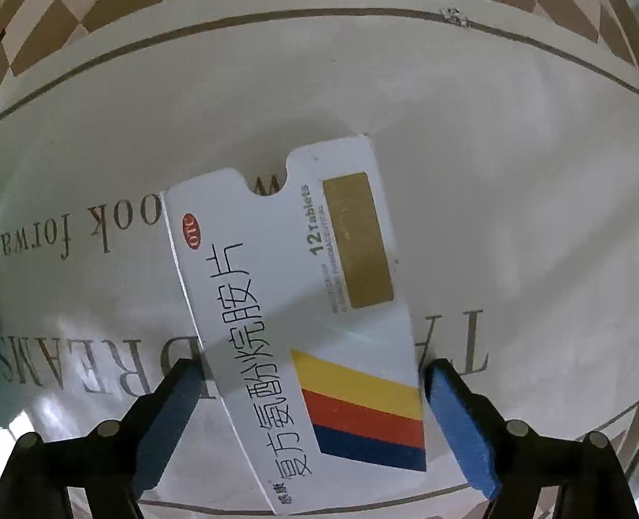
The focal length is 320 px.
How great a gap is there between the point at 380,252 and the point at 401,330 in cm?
2.9

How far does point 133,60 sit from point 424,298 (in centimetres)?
15.5

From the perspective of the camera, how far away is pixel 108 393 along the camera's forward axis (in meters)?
0.113

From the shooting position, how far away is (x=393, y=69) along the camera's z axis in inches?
4.03

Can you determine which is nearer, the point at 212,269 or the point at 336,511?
the point at 212,269

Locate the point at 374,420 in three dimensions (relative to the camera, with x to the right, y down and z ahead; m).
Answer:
(0.022, 0.062, 0.112)

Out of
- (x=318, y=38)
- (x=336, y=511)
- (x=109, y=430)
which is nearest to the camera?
(x=109, y=430)

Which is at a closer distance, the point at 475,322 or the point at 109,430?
the point at 109,430

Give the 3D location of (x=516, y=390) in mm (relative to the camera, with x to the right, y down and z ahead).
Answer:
(93, 60, 119)

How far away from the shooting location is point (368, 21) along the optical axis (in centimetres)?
9.9

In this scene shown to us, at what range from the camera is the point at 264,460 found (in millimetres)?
112

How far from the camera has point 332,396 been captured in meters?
0.110

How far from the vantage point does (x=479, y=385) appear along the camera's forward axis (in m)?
0.118

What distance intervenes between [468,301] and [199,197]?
10.6cm

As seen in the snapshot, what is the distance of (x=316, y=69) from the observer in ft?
0.334

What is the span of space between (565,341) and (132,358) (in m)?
0.199

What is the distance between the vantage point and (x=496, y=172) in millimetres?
107
